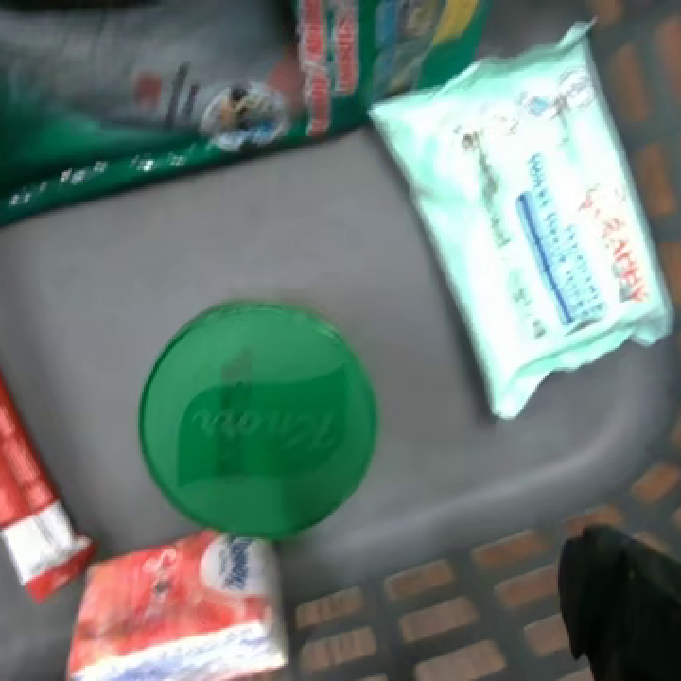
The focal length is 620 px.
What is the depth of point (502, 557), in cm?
23.6
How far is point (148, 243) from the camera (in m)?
0.243
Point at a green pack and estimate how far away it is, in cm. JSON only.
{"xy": [502, 140], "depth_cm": 21.4}
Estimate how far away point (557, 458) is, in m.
0.250
